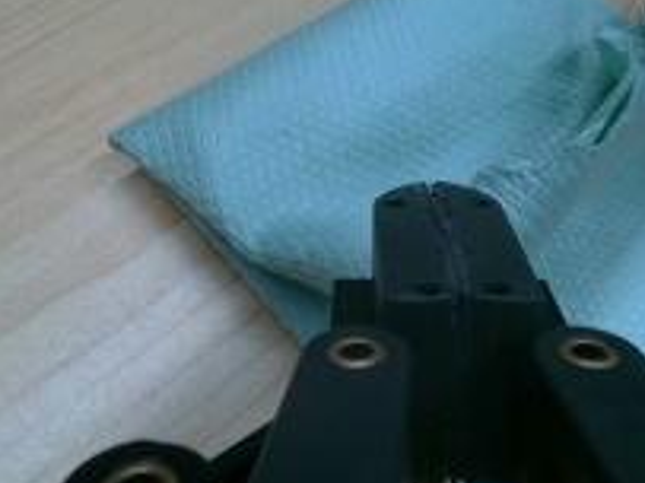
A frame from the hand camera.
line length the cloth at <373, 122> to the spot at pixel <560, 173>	45 mm
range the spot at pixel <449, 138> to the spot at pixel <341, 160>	28 mm
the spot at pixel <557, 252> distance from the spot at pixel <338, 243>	60 mm
